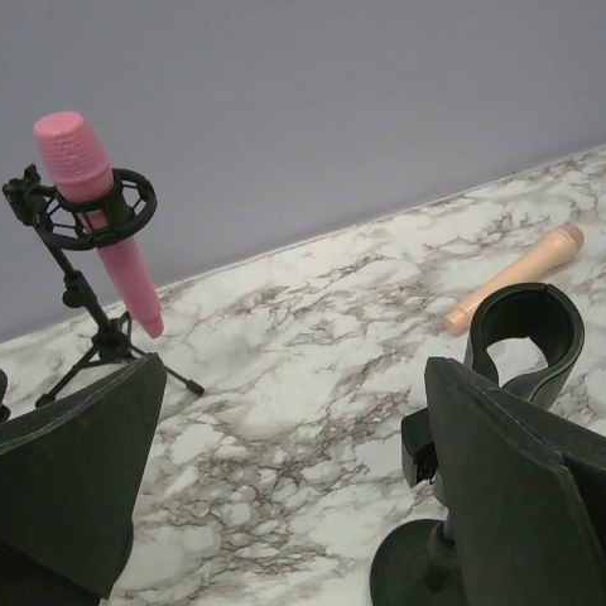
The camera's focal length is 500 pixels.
- To push the pink microphone at x=76, y=158 off the farther of the photo's left and right edges, which side of it do I poke, right or left?
- Left.
- Is 'go right' good advice for getting the gripper to the pink microphone at x=76, y=158, judging by the camera view?
- No.
